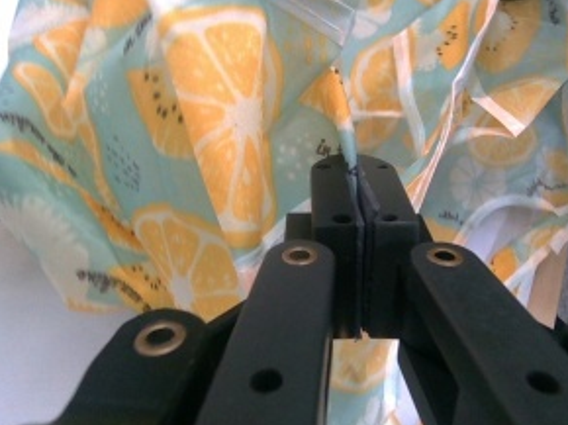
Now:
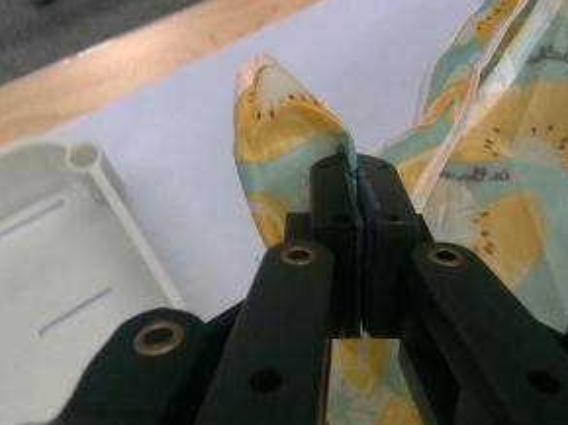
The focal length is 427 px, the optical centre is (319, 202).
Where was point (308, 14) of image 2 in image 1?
out of view
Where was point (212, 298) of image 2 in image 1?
out of view
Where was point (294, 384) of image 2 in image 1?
on the gripper
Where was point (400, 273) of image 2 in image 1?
on the gripper
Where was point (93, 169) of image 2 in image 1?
out of view
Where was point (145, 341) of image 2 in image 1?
on the gripper
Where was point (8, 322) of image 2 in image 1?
out of view
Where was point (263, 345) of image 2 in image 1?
on the gripper
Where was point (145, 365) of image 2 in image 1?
on the gripper
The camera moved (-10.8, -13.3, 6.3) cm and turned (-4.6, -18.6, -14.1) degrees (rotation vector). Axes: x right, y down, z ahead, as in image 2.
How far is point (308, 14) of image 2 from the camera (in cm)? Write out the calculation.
Match in image 1: out of view, so can't triangulate
Estimated depth ≈ 30.0 cm
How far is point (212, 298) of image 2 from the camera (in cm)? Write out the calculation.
Match in image 1: out of view, so can't triangulate
Estimated depth ≈ 20.9 cm
